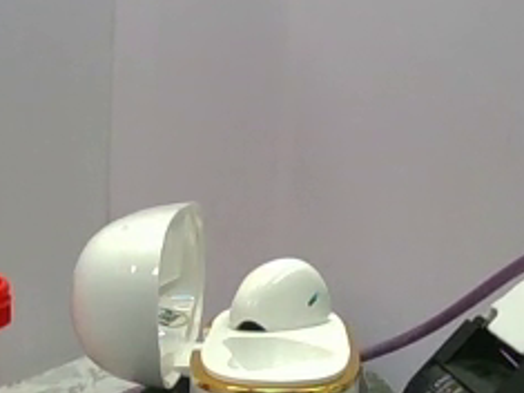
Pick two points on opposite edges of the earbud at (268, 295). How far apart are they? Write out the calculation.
True size ≈ 1.4 cm
Edges: (235, 295), (328, 295)
Size in pixels = 328 − 235 = 93 px
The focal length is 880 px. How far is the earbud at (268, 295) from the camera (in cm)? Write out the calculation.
Depth = focal length × true size / size in pixels = 880 × 1.4 / 93 = 13.2 cm
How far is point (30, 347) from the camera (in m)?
1.007
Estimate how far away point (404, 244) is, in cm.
88.2
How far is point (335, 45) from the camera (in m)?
0.874
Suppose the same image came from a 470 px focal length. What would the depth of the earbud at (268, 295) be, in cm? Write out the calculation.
Depth = focal length × true size / size in pixels = 470 × 1.4 / 93 = 7.1 cm
